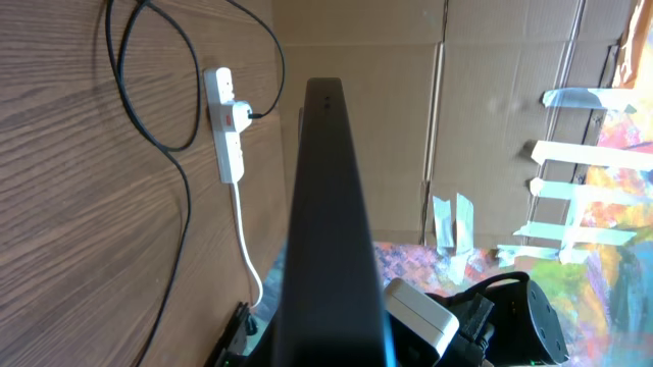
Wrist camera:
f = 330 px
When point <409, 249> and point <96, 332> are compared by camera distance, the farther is point <409, 249>.
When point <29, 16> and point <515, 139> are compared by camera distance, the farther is point <515, 139>.
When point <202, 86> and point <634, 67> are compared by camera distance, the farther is point <634, 67>.
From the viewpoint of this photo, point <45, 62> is 29 cm away.
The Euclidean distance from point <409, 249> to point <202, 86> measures 80 cm.
